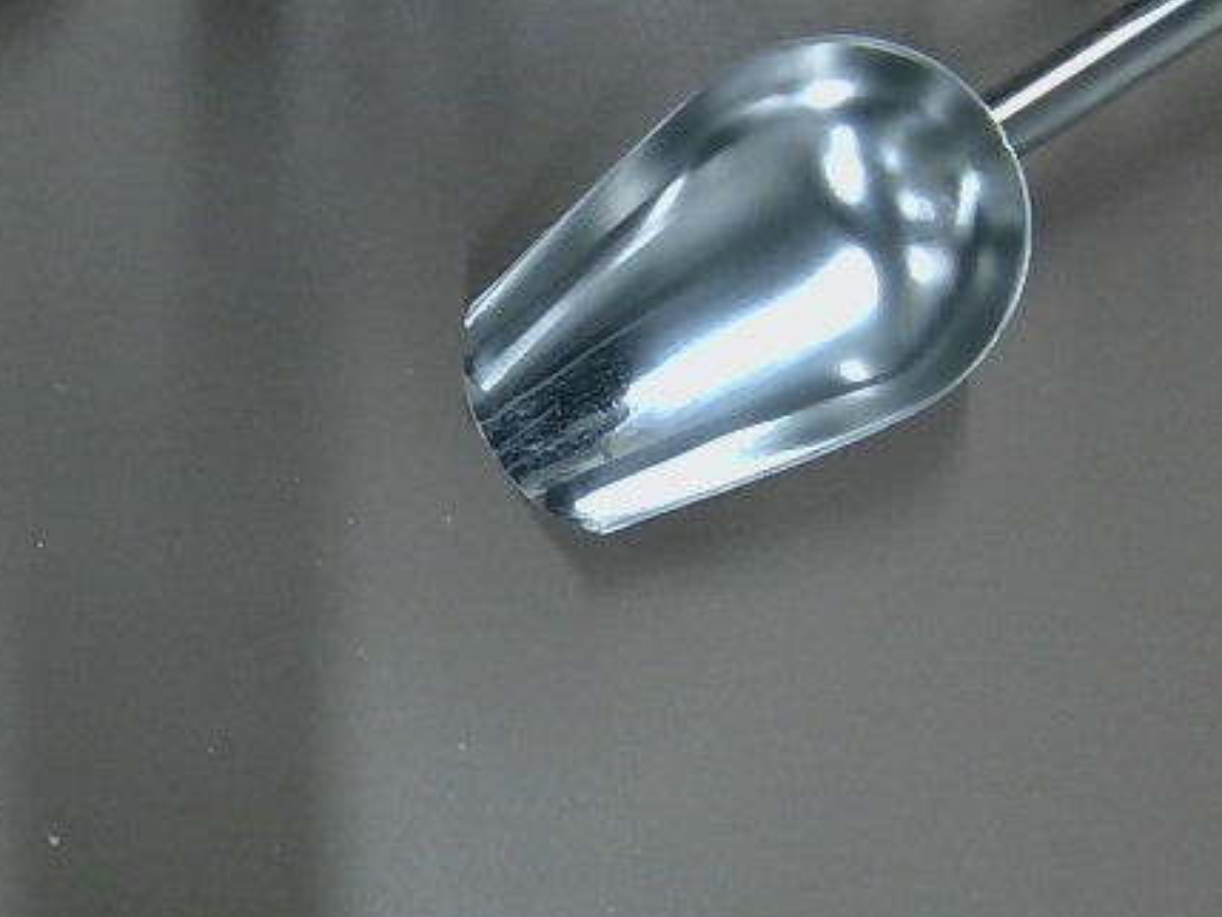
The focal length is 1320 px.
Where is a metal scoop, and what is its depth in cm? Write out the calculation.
Location: (796, 266)
Opposite edges: (853, 37), (999, 330)
Span in the image = √((999 - 853)² + (330 - 37)²) = 327 px
Physical span ≈ 8.1 cm
Depth = focal length × physical span / span in the image = 1320 × 8.1 / 327 = 32.7 cm
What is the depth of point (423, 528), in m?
0.369
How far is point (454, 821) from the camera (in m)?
0.369
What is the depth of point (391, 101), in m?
0.368
